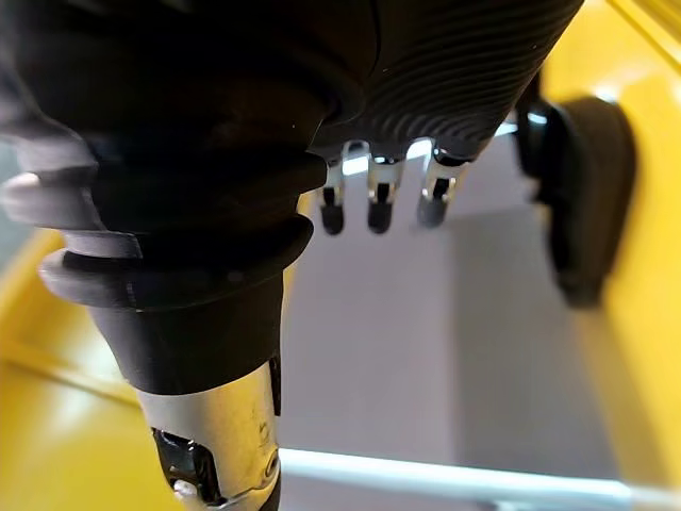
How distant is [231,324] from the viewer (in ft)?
0.252

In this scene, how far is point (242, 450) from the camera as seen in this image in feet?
0.316

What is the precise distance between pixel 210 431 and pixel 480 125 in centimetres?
12.0

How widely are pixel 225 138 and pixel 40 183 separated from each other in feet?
0.108

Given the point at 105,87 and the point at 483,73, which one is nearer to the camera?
the point at 105,87

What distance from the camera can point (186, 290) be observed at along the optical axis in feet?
0.206

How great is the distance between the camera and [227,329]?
0.077m

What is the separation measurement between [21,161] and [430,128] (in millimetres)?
96

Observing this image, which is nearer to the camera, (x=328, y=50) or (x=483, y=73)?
(x=328, y=50)

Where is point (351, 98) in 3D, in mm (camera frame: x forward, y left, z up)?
(66, -4, 35)

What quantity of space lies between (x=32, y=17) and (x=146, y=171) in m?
0.022

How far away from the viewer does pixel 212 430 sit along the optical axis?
0.090 m

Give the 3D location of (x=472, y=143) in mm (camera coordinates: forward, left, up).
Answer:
(110, -48, 43)

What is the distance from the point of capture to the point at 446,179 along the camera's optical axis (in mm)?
161

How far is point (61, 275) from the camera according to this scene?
0.064 meters

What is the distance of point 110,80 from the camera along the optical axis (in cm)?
4.4

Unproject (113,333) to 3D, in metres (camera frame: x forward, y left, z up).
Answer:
(0.075, 0.051, -0.015)

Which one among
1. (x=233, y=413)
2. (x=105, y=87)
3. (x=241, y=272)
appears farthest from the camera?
(x=233, y=413)

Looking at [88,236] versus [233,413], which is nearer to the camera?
[88,236]

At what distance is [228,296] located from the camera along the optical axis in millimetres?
69

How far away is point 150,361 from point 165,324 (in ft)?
0.041

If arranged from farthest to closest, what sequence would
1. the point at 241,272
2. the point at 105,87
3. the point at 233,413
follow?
the point at 233,413, the point at 241,272, the point at 105,87
